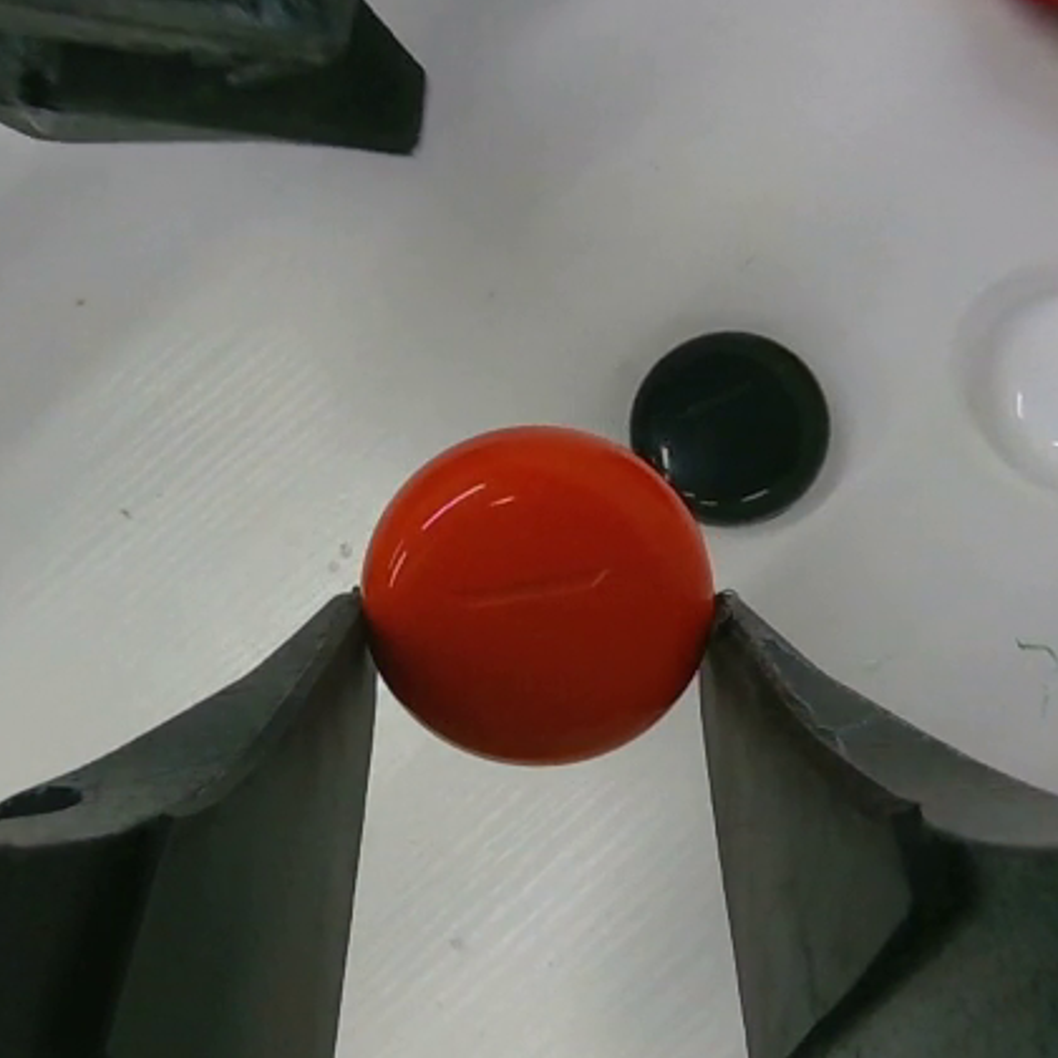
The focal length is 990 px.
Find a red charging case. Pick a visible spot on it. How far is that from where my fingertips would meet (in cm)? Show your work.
Where the fingertips would meet: at (541, 613), depth ≈ 14.9 cm
Red charging case: at (537, 593), depth ≈ 12.7 cm
Forward = object depth - fingertip depth = 12.7 - 14.9 = -2.2 cm
Right of the fingertips ≈ 0.0 cm
Down from the fingertips ≈ -0.5 cm
Straight-line distance = √(forward² + right² + down²) = √((-2.2)² + 0.0² + (-0.5)²) = 2.3 cm
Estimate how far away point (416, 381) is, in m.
0.273
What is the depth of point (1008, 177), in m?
0.257
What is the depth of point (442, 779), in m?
0.252
